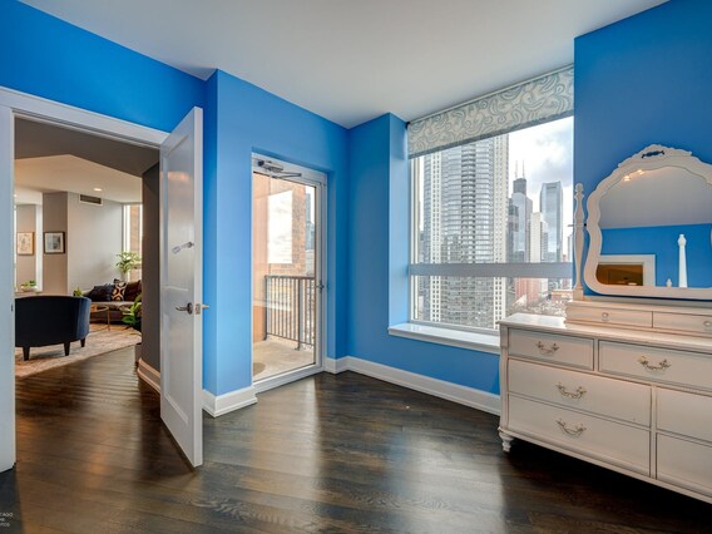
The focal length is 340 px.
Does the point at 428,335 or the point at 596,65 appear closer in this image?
the point at 596,65

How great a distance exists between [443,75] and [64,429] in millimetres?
3645

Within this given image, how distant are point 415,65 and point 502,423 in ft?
8.02

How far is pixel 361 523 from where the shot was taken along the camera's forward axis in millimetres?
1450

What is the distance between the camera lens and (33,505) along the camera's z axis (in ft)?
5.00

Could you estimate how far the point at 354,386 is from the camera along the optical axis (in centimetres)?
307

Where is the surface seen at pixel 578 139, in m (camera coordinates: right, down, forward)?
(1.42, -0.81, 2.18)

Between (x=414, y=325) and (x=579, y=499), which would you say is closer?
(x=579, y=499)

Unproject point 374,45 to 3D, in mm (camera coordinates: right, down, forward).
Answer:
(117, -1446, 2209)

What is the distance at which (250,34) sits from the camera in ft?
6.90

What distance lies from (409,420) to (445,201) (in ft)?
6.34

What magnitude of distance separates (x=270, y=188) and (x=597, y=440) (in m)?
2.94

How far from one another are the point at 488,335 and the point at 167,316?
97.8 inches

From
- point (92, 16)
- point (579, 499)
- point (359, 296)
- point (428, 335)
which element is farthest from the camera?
point (359, 296)

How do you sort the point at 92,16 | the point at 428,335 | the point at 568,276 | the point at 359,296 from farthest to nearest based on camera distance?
the point at 359,296, the point at 428,335, the point at 568,276, the point at 92,16

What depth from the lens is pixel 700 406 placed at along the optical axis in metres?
1.48

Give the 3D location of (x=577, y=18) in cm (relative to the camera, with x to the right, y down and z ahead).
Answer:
(128, -144, 197)

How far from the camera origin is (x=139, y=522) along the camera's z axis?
4.72 ft

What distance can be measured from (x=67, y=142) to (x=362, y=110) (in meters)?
2.69

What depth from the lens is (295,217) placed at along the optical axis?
3381 millimetres

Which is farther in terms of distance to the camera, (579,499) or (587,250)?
(587,250)

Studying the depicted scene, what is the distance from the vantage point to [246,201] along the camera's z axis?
105 inches

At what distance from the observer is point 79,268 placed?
268 inches
